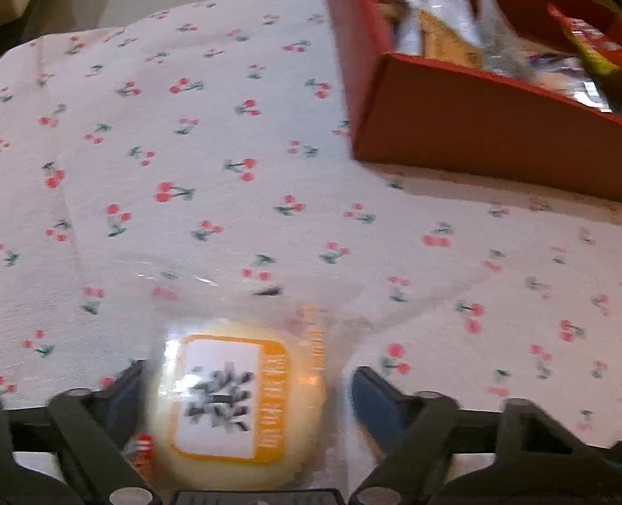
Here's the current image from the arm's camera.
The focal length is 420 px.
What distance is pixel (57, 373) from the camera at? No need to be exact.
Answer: ~5 inches
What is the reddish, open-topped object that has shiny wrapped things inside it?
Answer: A box
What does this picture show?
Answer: A robot gripper is over a round, pale item in a clear wrapper on a white cherry-print cloth, with a red box of packets nearby.
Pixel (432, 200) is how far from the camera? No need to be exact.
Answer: ~8 inches
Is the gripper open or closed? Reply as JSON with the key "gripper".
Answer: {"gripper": "open"}
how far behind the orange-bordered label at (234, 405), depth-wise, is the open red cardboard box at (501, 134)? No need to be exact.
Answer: ~3 inches
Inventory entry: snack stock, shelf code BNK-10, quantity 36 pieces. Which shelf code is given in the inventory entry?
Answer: The shelf code is BNK-10.
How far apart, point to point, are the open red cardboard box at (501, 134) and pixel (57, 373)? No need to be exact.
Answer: ~9 inches
